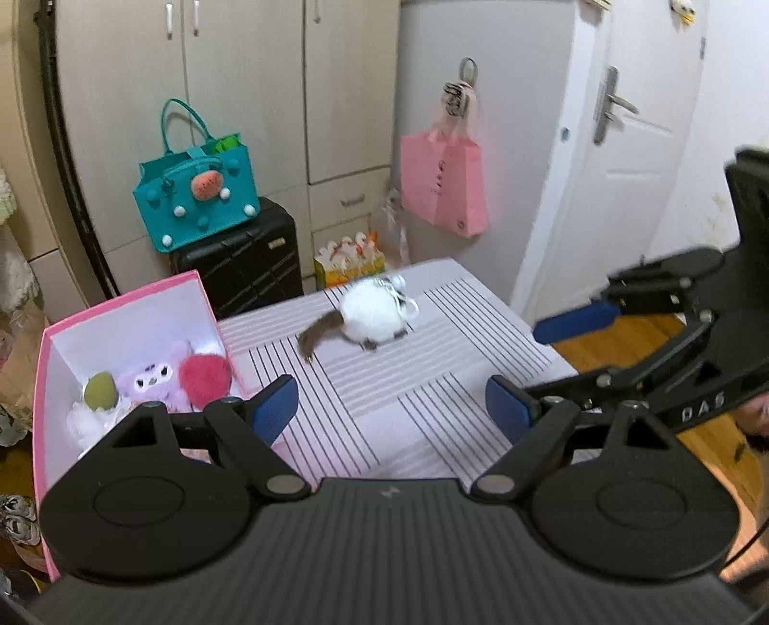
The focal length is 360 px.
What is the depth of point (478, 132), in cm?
89.6
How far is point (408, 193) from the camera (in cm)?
112.5
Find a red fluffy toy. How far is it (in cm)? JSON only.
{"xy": [205, 378], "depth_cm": 32.0}
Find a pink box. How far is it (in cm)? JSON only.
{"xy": [130, 308], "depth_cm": 30.8}
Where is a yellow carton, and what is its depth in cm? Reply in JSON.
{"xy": [349, 262], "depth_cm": 130.0}
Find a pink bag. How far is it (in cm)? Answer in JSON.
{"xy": [445, 188], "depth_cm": 99.4}
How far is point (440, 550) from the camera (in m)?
0.041
